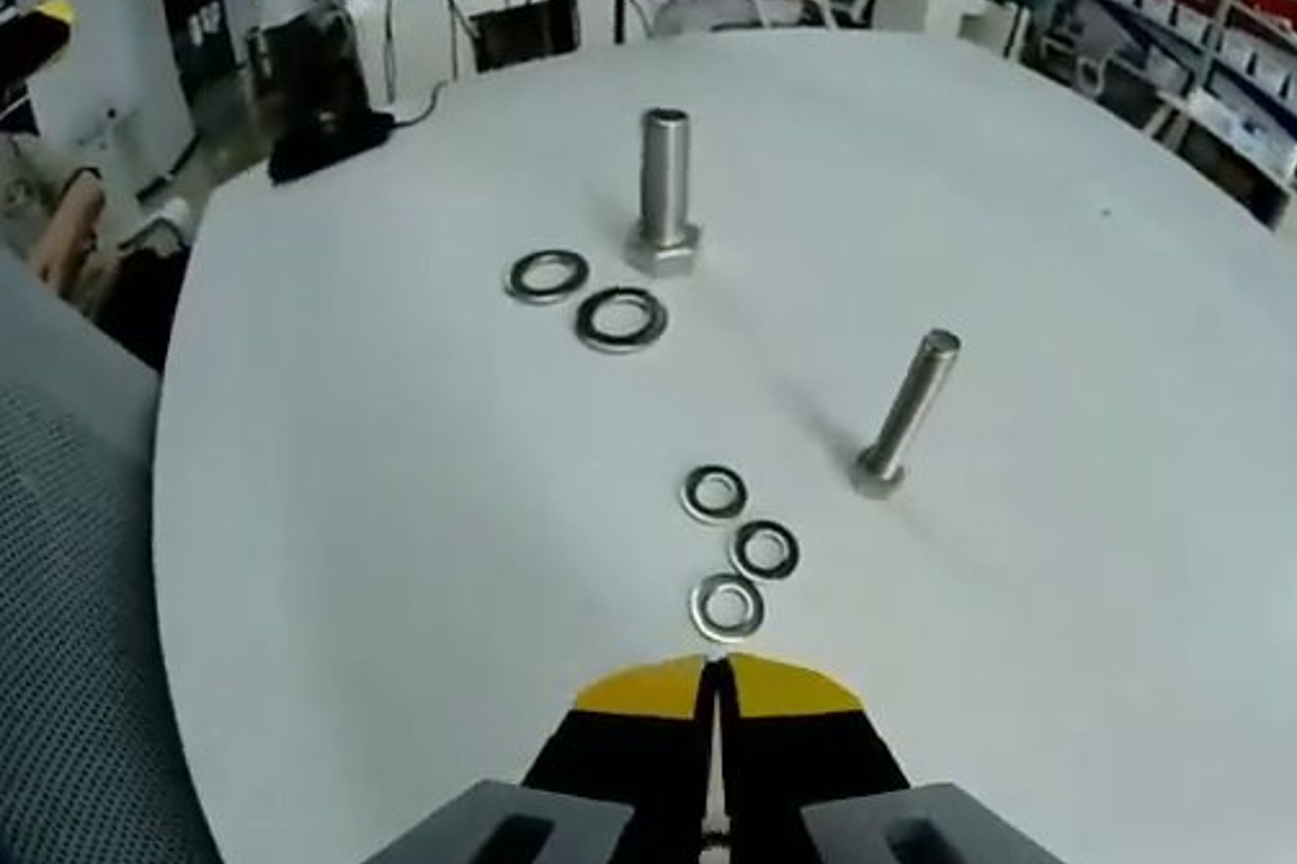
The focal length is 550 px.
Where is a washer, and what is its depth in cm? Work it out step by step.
Pixel: (728, 607)
Edges: (689, 608), (764, 608)
Span in pixels = 764 - 689 = 75 px
Physical span ≈ 2.0 cm
Depth = focal length * physical span / span in pixels = 550 * 2.0 / 75 = 14.7 cm
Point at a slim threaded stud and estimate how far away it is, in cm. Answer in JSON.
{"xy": [908, 413], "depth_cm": 13.6}
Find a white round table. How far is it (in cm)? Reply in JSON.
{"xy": [1125, 653], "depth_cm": 12.5}
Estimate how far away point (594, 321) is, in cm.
20.5
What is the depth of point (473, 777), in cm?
10.5
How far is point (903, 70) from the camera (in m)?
0.497
